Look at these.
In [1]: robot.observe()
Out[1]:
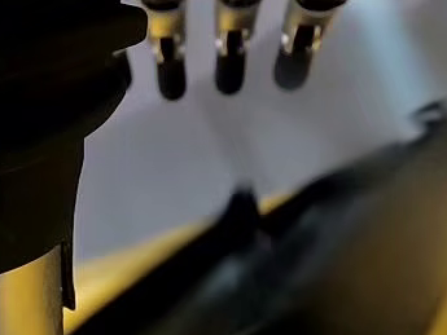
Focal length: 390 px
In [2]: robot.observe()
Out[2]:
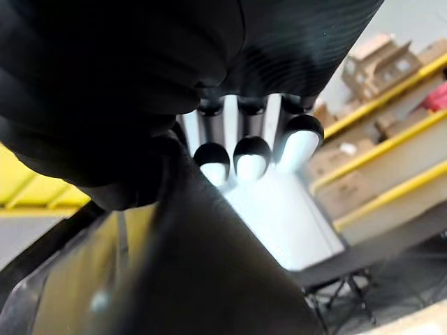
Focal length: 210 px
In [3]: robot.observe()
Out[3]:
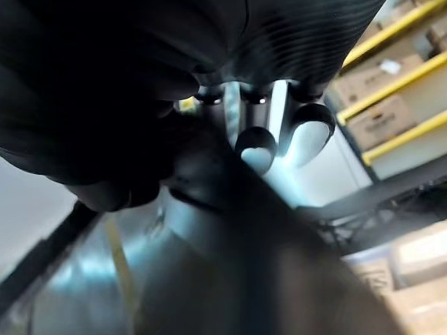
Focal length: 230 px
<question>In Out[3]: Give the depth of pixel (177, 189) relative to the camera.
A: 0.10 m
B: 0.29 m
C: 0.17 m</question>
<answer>A</answer>
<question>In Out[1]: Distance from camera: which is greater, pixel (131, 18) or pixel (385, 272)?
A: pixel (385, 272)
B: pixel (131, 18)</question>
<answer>A</answer>
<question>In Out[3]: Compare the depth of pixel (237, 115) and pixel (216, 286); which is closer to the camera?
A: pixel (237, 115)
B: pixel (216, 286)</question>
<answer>B</answer>
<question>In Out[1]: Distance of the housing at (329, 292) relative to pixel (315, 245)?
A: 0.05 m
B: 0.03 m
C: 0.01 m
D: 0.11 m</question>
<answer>B</answer>
